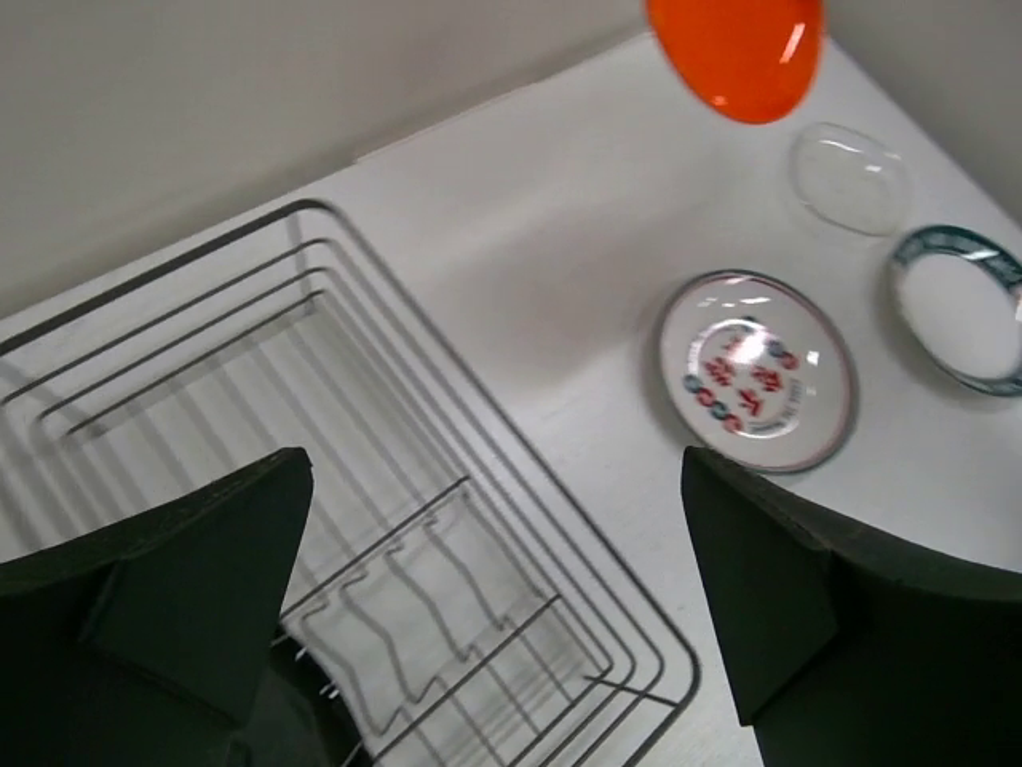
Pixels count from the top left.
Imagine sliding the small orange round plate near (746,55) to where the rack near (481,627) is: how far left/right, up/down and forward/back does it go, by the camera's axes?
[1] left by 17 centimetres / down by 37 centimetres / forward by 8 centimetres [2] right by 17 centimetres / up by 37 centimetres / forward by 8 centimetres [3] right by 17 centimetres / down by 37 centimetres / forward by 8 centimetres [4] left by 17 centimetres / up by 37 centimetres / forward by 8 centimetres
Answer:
1
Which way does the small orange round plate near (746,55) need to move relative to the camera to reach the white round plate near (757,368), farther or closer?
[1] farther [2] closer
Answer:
1
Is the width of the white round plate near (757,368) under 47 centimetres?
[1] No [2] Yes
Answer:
2
